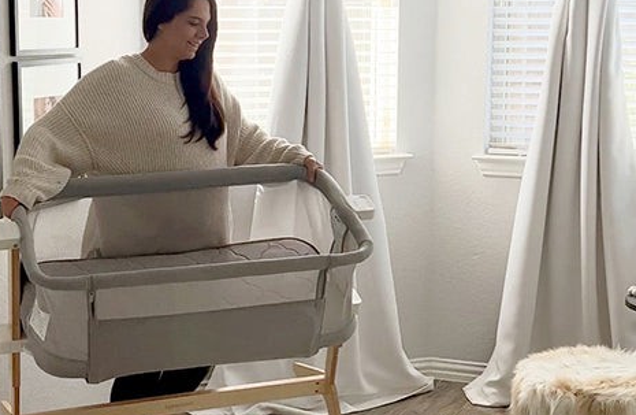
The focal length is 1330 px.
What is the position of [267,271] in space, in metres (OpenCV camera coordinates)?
(-0.12, 0.15, 3.07)

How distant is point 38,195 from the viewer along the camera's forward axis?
303 centimetres

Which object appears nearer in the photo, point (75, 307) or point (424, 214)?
point (75, 307)

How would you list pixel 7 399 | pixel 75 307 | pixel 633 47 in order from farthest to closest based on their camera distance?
pixel 633 47, pixel 7 399, pixel 75 307

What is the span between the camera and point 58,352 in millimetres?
3000

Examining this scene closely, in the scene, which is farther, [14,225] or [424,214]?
[424,214]

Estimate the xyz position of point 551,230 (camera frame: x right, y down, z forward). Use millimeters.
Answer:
(763, 76, 4338)

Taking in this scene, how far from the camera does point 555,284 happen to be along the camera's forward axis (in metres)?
4.37

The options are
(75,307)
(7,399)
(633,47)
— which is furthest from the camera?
(633,47)

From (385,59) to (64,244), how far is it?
1.81m

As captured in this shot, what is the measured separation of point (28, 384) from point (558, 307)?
1745mm

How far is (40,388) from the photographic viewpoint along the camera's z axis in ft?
12.4

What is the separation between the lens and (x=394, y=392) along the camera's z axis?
4.49 meters

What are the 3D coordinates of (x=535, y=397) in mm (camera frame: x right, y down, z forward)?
(545, 476, 3326)

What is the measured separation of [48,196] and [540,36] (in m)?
2.08

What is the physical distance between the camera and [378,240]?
4376mm

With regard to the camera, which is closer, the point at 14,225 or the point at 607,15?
the point at 14,225

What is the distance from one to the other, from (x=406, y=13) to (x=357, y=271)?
0.91 m

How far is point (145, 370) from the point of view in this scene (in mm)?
3073

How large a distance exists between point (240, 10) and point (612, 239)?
4.72 ft

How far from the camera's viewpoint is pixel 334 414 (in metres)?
3.61

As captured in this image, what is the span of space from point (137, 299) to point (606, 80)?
191cm

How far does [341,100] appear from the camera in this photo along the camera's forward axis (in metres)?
4.25
